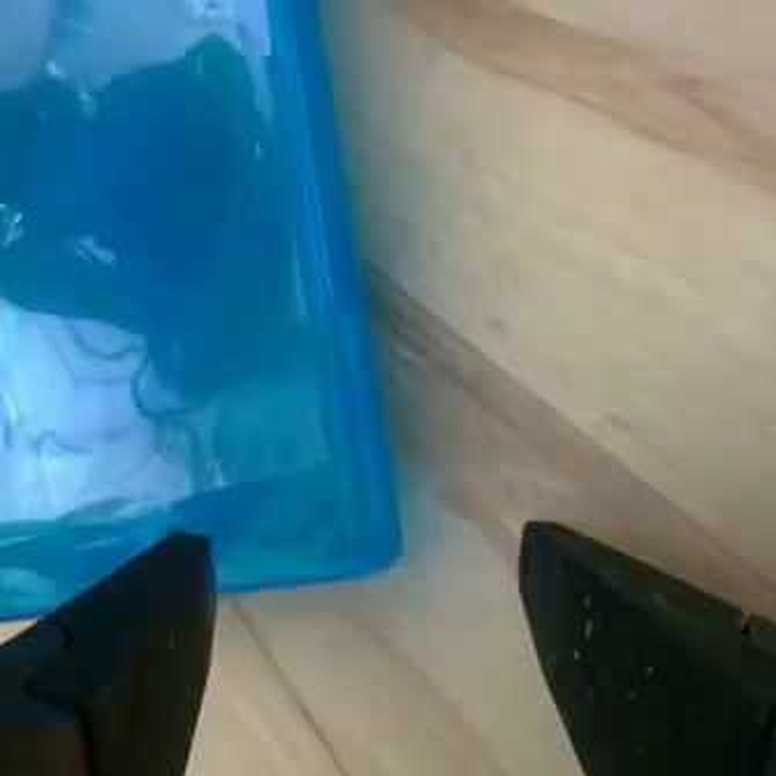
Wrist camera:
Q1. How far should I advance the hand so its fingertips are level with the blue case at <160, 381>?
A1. About 5.5 centimetres, forward only.

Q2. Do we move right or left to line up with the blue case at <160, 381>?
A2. Left!

